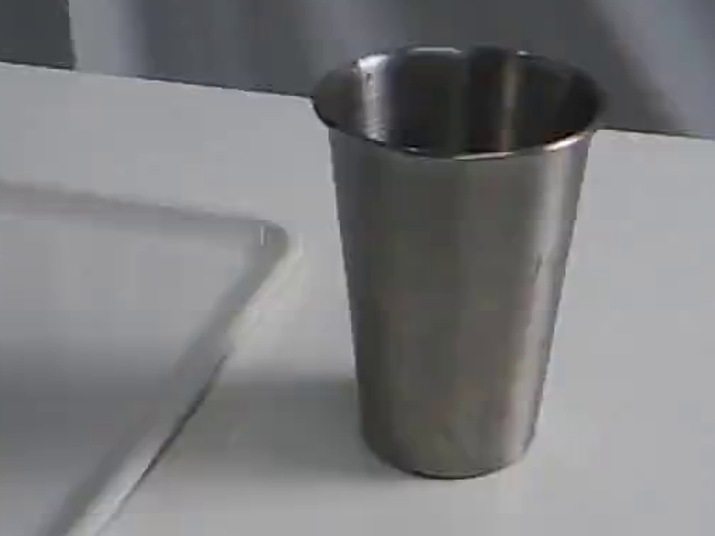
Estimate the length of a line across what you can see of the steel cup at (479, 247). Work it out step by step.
Physical size: about 14.1 cm
Opposite edges: (450, 48), (512, 464)
Size in pixels = sqrt((512 - 450)^2 + (464 - 48)^2) = 421 px
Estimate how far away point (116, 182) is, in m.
0.608
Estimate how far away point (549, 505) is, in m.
0.415
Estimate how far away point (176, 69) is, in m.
1.190
